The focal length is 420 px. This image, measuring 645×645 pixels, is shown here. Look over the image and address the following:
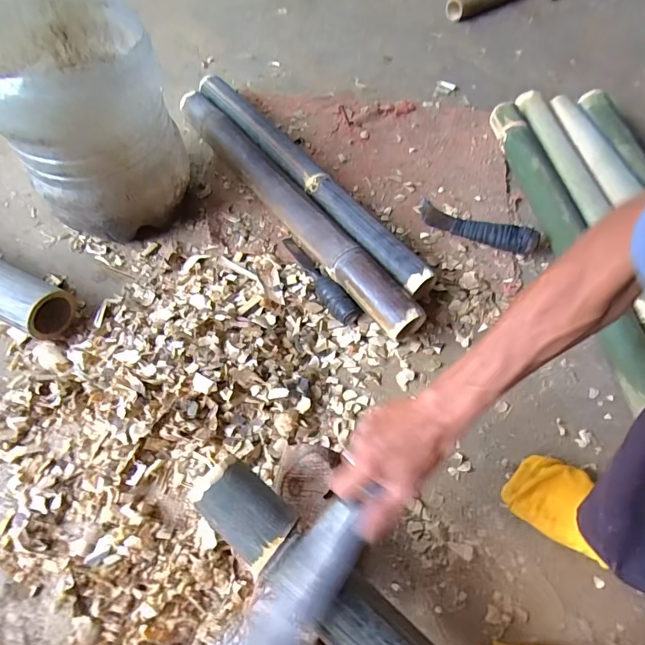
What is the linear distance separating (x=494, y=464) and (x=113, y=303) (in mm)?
587

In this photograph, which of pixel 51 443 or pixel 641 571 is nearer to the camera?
pixel 641 571

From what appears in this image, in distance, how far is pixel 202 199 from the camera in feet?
2.451

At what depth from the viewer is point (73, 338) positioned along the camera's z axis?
609 mm

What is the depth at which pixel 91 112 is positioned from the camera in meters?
0.518

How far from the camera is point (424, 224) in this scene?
71.4 centimetres

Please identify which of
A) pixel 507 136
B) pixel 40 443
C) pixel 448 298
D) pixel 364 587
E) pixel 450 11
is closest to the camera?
pixel 364 587

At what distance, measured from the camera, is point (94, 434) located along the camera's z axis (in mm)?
538

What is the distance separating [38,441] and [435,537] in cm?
50.7

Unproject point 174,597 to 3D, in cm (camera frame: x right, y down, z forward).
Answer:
(-15.7, 29.1, 44.6)

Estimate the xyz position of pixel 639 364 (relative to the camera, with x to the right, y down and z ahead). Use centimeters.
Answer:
(40.2, 5.3, 53.3)

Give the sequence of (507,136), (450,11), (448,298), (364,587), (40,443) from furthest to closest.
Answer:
(450,11) → (507,136) → (448,298) → (40,443) → (364,587)

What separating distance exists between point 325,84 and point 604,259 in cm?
80.7

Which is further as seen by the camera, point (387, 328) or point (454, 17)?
point (454, 17)

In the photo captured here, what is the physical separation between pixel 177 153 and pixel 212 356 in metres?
0.336

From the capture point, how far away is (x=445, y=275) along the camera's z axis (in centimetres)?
67.3

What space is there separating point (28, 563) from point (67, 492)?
0.257 ft

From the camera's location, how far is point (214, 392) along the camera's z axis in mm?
539

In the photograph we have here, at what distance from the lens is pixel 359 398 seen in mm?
576

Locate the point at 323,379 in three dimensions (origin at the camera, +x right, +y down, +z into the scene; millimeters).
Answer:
(1, 80, 588)

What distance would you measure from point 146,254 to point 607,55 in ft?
3.383

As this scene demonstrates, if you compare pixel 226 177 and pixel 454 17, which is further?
pixel 454 17

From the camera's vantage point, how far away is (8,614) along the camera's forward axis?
0.446 meters
